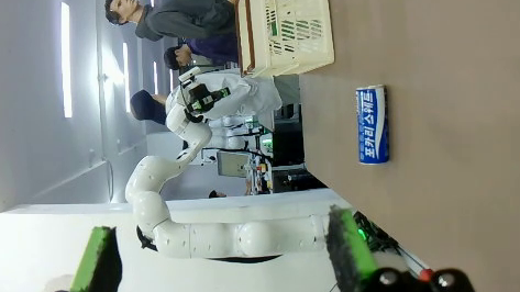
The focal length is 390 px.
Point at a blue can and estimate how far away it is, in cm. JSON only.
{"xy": [372, 100], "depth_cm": 63.9}
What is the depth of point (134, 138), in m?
5.22
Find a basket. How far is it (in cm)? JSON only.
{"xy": [284, 21], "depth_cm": 90.9}
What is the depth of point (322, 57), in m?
0.92
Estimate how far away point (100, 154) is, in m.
3.98
